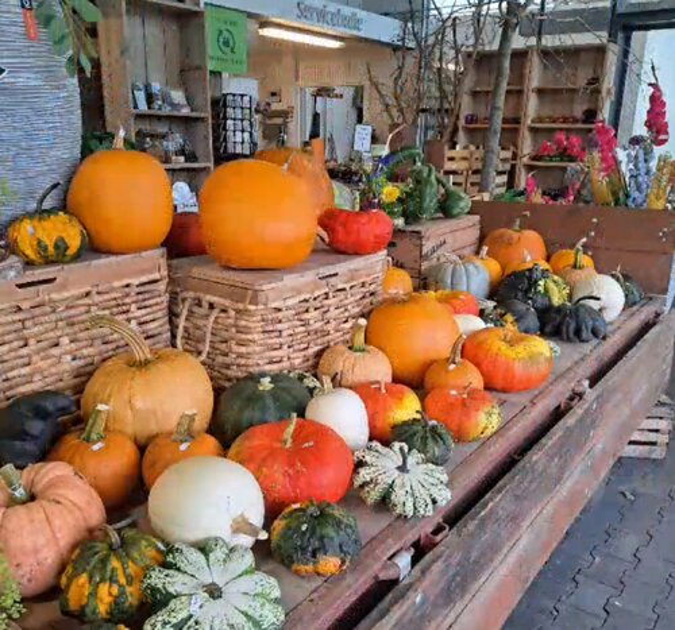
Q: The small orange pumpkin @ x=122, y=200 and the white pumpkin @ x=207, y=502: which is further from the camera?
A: It's the small orange pumpkin.
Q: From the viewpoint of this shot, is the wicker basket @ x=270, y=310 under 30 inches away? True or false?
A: false
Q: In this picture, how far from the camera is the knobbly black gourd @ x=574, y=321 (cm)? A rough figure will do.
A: It's 261 centimetres away.
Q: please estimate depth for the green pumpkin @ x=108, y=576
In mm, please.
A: Roughly 1412 millimetres from the viewpoint.
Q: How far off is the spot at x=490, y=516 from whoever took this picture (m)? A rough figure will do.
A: 1.80 metres from the camera.
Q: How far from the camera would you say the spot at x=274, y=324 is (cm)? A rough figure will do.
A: It's 196 centimetres away.
